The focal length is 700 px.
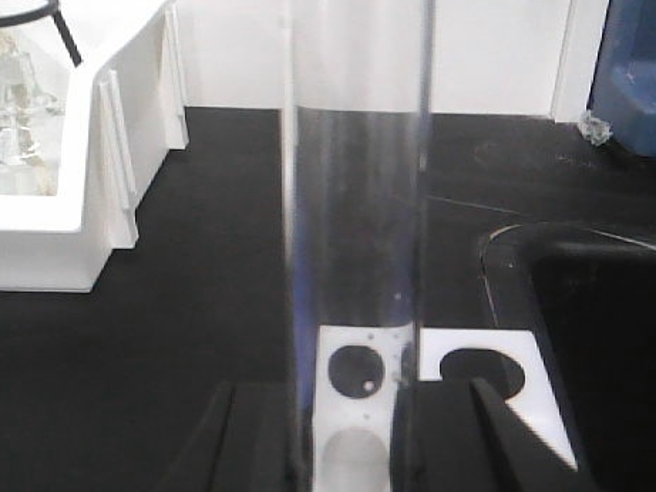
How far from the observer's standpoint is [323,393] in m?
0.098

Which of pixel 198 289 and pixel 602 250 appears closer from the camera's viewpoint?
pixel 198 289

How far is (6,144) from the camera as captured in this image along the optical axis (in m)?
0.424

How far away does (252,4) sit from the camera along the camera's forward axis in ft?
1.842

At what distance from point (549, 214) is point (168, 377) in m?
0.262

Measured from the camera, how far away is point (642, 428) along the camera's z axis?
501 mm

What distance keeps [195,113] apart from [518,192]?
0.915 feet

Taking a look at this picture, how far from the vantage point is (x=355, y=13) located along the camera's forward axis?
83 millimetres

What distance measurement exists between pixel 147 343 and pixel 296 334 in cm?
27.3

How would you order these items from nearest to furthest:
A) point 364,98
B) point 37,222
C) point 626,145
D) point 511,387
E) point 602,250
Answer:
point 364,98 < point 511,387 < point 37,222 < point 602,250 < point 626,145

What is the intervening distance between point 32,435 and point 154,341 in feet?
0.230

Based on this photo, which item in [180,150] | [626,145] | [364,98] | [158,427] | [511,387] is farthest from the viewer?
[180,150]

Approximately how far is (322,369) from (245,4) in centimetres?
51.4

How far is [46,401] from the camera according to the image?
1.048 ft

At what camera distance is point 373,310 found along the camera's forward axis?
3.70 inches

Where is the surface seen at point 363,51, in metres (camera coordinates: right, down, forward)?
(0.004, -0.023, 0.084)

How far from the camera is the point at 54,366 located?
1.111 ft

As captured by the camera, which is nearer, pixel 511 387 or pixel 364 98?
pixel 364 98

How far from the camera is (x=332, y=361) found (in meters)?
0.097

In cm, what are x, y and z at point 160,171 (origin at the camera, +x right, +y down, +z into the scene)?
(-11.9, -5.3, 50.5)

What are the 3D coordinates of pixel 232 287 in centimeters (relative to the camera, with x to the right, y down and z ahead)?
(-5.2, 2.3, 38.8)

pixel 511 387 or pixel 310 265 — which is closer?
pixel 310 265

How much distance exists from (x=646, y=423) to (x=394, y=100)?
0.483m
